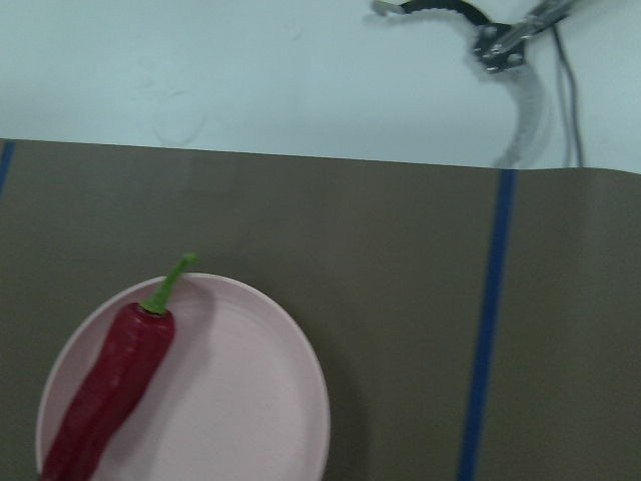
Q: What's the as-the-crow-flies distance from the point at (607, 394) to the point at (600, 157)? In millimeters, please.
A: Close to 163mm.
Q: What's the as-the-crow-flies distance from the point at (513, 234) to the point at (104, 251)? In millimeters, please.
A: Close to 293mm.
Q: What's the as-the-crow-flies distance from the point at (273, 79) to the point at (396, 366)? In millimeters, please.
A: Close to 243mm.
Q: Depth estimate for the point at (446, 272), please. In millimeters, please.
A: That's 305mm.
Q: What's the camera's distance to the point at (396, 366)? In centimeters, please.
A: The point at (396, 366) sits about 30.2cm away.
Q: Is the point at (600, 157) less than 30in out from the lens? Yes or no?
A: yes
